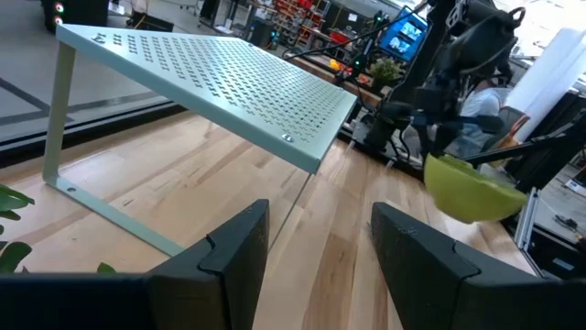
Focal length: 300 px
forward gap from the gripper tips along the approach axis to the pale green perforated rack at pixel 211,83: 17 centimetres
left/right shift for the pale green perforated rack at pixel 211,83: left by 8 centimetres
